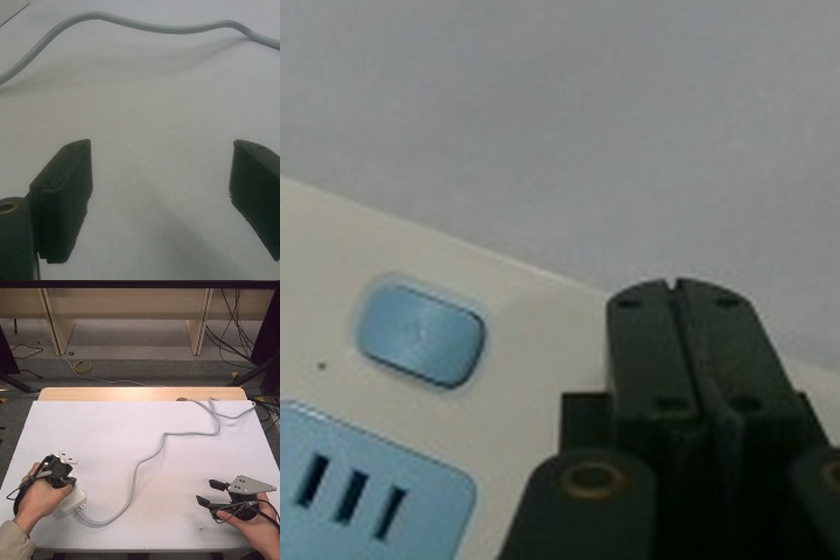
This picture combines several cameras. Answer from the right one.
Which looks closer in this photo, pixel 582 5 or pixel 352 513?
pixel 352 513

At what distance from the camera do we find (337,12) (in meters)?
0.170

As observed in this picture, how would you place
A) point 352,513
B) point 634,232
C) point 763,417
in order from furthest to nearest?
point 634,232 → point 352,513 → point 763,417

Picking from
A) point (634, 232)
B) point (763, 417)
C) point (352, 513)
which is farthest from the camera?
point (634, 232)

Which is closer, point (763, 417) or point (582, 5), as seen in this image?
point (763, 417)

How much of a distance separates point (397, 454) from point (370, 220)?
36mm

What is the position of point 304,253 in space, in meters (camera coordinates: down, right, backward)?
(-0.004, -0.039, -0.126)

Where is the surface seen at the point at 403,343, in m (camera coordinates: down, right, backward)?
(0.009, -0.023, -0.119)

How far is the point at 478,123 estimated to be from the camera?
6.29 inches

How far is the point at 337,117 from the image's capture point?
165 mm

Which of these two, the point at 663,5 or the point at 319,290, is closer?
the point at 319,290

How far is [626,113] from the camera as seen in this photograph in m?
0.156

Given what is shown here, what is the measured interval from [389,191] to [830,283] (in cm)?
8.5

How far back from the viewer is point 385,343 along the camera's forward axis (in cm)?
12.0

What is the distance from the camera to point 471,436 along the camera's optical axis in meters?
0.118

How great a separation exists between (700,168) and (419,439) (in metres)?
0.072

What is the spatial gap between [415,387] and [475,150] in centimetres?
5.7

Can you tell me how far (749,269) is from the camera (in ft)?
0.477

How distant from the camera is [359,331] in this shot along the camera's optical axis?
0.121 meters

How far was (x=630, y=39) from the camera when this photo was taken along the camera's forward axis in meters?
0.159

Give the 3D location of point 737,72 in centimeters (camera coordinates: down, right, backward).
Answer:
(-4.0, 3.4, -15.4)

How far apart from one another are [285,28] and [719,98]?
0.091m
